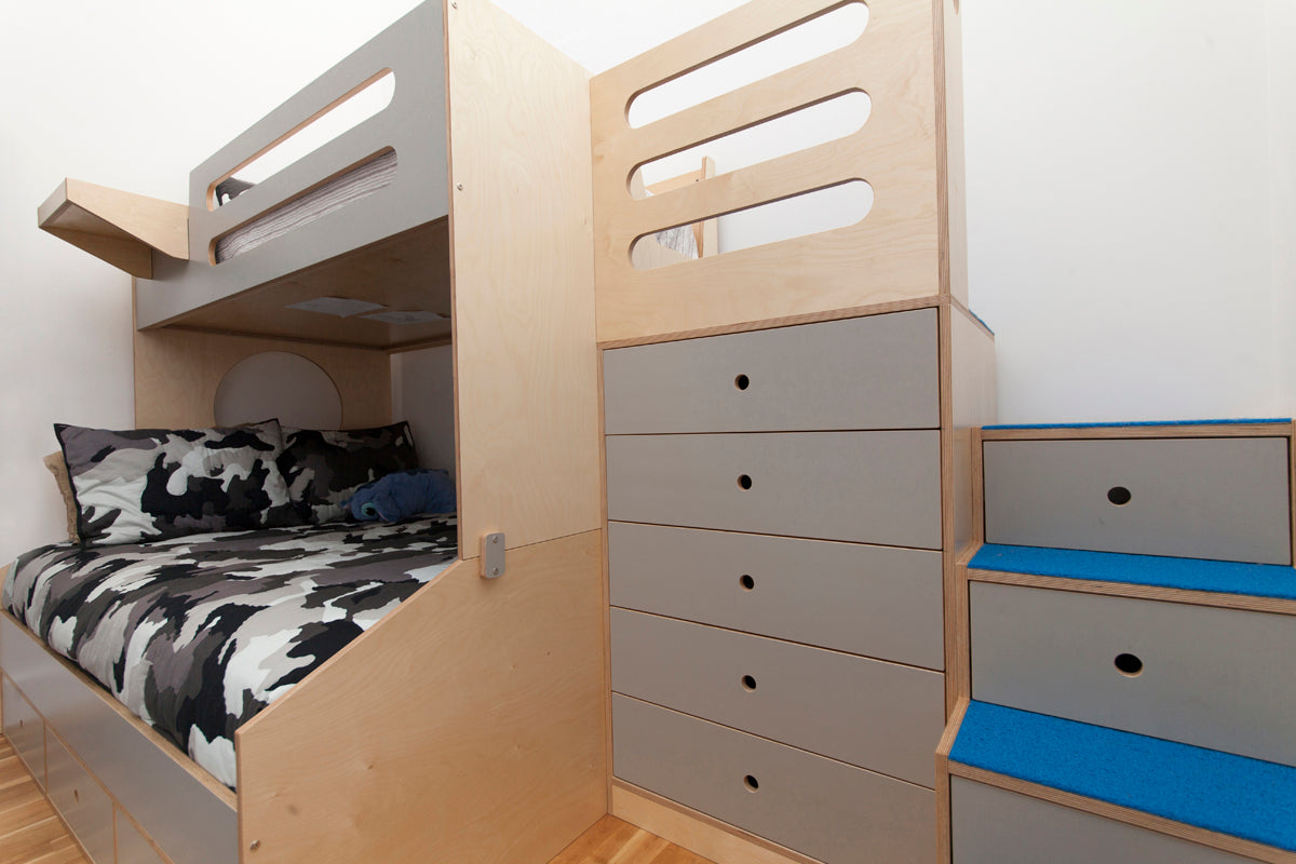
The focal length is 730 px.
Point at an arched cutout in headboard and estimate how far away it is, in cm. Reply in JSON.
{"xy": [278, 393], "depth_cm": 273.2}
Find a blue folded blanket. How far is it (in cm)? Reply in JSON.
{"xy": [403, 496], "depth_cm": 229.6}
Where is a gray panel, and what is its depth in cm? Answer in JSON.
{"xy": [784, 586], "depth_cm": 149.5}
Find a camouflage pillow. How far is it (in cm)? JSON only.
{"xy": [174, 481], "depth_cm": 209.8}
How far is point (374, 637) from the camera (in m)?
1.253
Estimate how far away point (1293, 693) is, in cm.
108.3
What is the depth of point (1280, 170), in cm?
155.1
